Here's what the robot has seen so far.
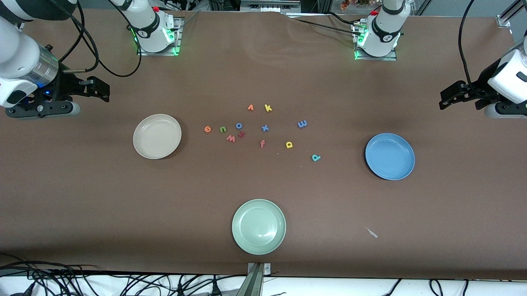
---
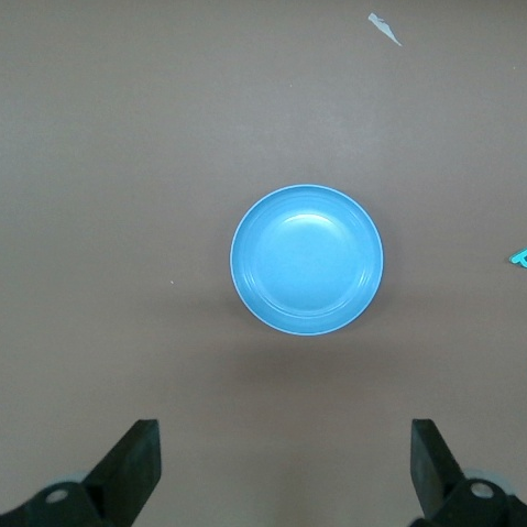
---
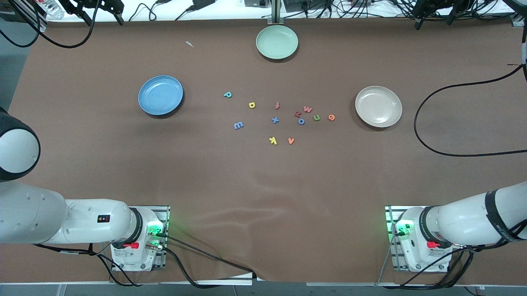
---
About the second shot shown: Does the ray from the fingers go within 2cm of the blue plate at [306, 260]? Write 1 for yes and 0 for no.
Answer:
0
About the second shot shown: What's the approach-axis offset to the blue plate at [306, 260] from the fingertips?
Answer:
41.1cm
